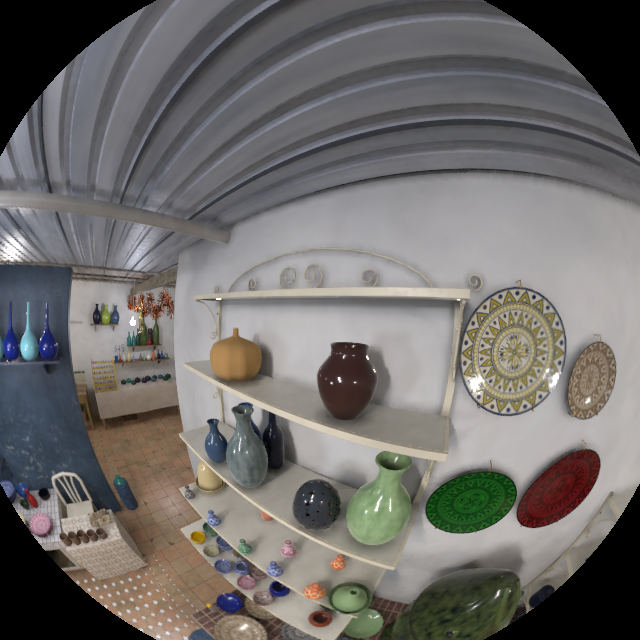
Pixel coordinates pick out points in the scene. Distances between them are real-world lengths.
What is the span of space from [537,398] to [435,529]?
708mm

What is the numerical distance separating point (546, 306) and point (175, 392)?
5.854m

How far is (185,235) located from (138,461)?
3.802 meters

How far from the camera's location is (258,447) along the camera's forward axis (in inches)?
27.47

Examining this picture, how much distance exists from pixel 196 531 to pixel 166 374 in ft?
15.020

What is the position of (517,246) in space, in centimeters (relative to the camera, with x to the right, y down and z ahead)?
(62.8, -23.4, 45.6)

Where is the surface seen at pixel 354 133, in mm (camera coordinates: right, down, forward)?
(102, -549, 465)

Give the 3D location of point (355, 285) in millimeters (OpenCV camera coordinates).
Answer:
(128, -125, 768)

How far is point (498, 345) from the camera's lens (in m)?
0.495

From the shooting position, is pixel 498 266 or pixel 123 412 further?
pixel 123 412

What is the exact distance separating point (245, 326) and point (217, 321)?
0.856ft

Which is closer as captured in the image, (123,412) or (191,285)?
(191,285)

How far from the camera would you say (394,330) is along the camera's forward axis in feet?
2.271

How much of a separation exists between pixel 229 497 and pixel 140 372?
499.3 centimetres

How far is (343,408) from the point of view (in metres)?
0.551

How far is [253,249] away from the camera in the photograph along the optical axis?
107.1cm

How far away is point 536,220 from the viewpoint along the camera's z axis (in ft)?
1.316

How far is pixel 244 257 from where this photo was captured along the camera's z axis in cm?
111.1

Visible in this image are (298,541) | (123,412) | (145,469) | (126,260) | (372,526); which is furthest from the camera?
(123,412)

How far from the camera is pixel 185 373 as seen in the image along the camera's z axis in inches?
61.58

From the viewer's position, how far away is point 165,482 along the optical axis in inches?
79.25

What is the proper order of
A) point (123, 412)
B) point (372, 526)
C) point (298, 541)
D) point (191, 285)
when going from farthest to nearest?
point (123, 412) → point (191, 285) → point (298, 541) → point (372, 526)

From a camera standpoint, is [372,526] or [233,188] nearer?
[372,526]
